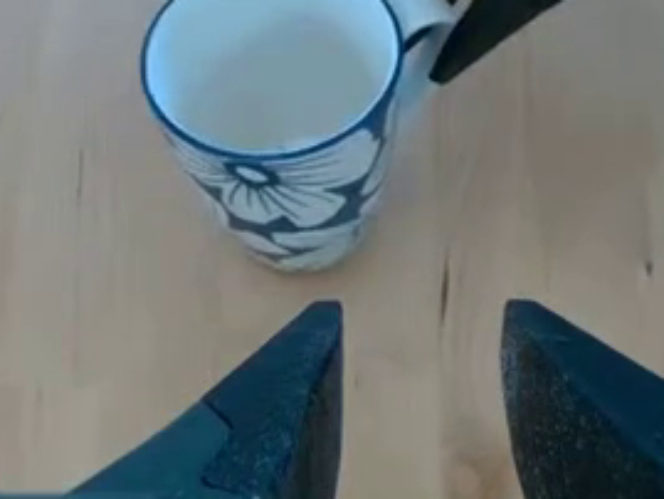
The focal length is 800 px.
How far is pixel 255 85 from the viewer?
27.6 centimetres

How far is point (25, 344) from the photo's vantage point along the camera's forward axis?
34.8 centimetres

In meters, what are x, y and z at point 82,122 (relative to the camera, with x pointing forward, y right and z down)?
(0.373, -0.117, -0.060)

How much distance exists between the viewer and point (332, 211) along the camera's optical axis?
0.276m

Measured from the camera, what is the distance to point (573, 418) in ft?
0.265

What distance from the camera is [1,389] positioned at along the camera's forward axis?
0.344 meters

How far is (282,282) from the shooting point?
1.148 ft

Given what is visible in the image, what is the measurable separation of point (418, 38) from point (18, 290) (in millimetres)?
207

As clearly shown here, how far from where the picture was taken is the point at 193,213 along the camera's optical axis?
0.360m

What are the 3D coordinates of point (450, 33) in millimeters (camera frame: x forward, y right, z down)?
(280, 42, -77)

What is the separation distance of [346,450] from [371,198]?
0.107m

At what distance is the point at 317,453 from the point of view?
0.082 metres

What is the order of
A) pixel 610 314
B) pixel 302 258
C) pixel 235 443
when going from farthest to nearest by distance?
pixel 610 314 > pixel 302 258 > pixel 235 443

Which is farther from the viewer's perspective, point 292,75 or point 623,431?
point 292,75

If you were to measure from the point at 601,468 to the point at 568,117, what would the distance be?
12.24 inches

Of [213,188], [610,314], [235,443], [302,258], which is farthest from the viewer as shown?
[610,314]

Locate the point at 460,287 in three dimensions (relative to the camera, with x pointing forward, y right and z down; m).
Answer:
(0.346, 0.055, 0.016)

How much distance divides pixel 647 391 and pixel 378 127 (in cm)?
18.4

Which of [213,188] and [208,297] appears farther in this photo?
[208,297]

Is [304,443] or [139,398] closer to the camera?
[304,443]

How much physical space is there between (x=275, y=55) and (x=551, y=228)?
149 mm

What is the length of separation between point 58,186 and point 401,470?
0.645 ft

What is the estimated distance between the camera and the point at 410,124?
0.365 meters
